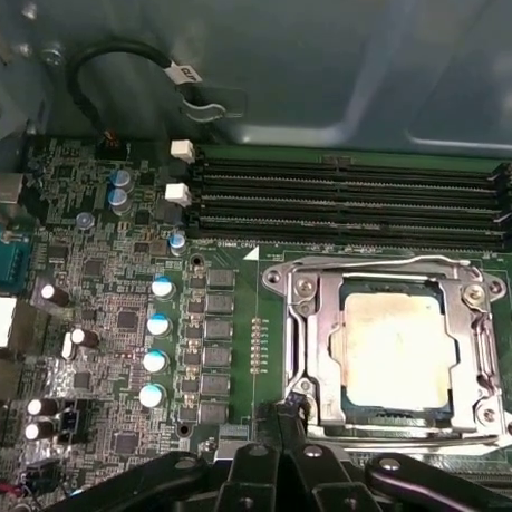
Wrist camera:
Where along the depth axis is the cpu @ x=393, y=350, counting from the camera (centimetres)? around 17.1 centimetres
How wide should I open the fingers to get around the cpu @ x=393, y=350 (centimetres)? around 5.0 centimetres
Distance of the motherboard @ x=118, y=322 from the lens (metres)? around 0.178 metres
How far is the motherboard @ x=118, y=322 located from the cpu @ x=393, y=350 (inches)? around 4.3 inches
